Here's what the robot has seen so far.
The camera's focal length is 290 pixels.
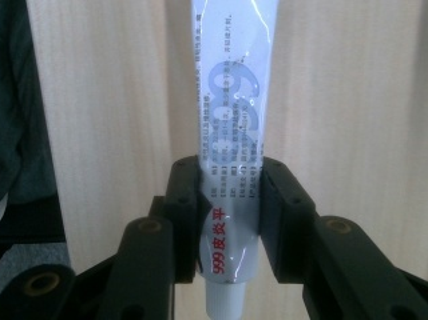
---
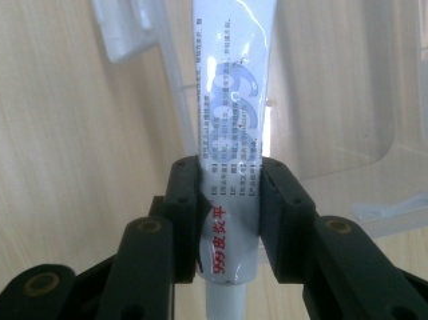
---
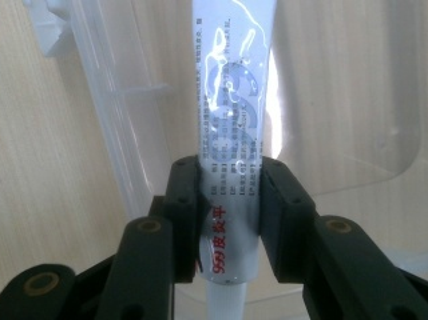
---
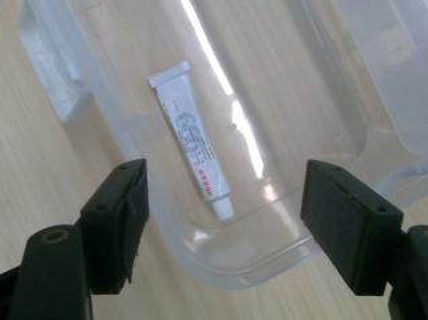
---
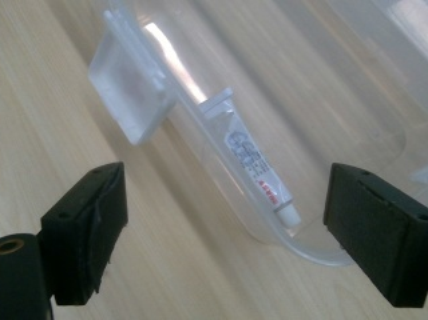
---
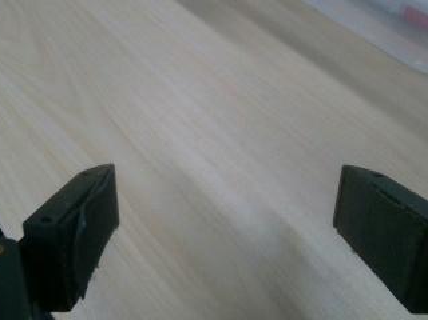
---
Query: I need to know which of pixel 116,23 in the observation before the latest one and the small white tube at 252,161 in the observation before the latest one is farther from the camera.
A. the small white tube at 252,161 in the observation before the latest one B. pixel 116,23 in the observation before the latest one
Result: A
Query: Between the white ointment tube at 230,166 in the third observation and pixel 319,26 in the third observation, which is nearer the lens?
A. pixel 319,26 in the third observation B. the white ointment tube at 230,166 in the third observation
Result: B
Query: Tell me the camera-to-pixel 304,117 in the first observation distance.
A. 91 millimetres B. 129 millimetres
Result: B
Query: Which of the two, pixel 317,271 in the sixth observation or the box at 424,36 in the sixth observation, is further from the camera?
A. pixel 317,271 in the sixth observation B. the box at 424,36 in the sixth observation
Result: B
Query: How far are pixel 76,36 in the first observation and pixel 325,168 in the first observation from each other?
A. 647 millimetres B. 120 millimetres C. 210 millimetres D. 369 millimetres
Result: B
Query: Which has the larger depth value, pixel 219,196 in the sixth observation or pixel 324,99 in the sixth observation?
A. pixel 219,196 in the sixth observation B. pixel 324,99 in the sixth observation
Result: B
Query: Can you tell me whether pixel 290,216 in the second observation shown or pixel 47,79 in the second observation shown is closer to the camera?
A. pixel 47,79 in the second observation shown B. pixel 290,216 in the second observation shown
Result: B
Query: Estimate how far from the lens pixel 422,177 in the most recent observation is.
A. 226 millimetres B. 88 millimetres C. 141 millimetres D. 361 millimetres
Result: C
